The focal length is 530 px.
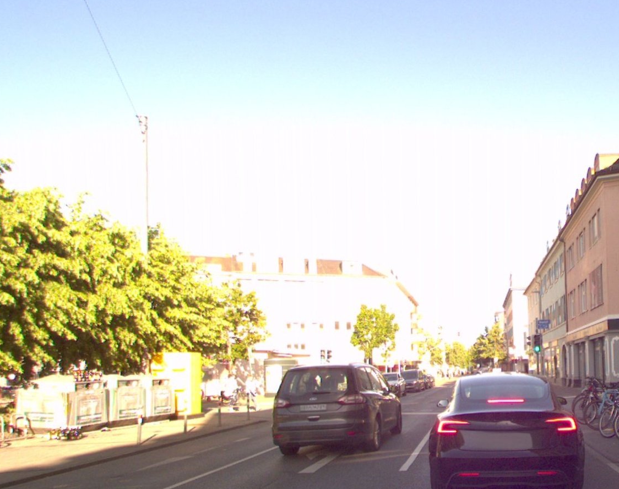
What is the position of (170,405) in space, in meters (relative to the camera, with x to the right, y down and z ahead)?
(-4.57, 5.55, 20.15)

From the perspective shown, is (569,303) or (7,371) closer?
(7,371)

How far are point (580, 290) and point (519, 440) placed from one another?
1177 inches

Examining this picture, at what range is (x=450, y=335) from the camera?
6199 centimetres

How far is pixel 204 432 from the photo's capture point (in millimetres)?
16435

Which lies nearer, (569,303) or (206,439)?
(206,439)

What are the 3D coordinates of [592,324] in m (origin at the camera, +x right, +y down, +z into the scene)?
(15.62, 3.90, 26.97)

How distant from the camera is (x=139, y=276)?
69.4 feet

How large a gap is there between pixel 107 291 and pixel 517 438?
16.0 meters

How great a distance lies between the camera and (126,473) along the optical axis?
10.1 m

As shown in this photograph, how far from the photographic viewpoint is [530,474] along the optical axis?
4.89 meters

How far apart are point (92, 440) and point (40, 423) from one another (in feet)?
5.09

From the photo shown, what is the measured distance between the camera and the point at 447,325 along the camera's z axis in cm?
6214

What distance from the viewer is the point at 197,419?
68.0 feet

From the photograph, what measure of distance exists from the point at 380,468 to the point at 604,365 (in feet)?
76.6

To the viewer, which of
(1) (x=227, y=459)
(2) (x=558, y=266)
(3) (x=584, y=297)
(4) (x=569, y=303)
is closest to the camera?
(1) (x=227, y=459)

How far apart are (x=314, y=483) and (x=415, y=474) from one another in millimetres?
1429

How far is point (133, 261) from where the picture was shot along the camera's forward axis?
813 inches

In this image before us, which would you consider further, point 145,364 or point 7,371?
point 145,364

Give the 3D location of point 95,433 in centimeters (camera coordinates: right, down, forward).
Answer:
(-582, 541, 1699)

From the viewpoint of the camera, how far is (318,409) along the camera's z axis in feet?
30.3

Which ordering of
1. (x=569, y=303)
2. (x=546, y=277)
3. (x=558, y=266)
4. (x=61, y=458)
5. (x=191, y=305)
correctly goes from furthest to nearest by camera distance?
(x=546, y=277), (x=558, y=266), (x=569, y=303), (x=191, y=305), (x=61, y=458)

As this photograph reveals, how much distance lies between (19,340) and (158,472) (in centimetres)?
884
